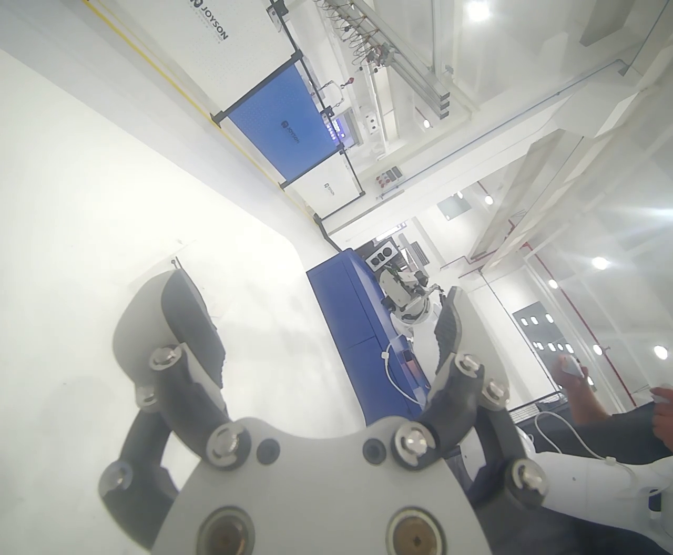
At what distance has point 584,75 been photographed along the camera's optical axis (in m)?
3.547

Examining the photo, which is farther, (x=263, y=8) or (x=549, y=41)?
(x=549, y=41)

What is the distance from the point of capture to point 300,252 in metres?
3.244

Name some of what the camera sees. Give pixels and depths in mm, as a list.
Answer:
- blue cabinet (347, 314): 814 mm

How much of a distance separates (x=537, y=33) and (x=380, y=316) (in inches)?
218.97

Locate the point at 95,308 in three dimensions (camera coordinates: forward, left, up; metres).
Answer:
(0.222, 0.213, -0.028)

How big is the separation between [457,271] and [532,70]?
4561 millimetres

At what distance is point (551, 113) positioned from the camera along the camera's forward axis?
12.624ft

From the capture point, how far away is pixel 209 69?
238.0 centimetres

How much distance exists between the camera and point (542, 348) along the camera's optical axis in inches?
215.04

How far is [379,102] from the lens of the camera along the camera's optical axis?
522.4 cm

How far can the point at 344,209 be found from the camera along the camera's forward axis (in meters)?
4.991

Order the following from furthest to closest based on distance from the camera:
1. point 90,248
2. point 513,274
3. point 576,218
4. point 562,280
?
point 513,274
point 562,280
point 576,218
point 90,248

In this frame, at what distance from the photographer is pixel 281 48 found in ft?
7.953

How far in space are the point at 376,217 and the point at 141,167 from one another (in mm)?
4755

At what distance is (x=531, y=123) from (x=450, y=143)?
1.301m

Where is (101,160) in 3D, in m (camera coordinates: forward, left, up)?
(0.302, 0.287, 0.150)

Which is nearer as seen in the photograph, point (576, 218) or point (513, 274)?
point (576, 218)
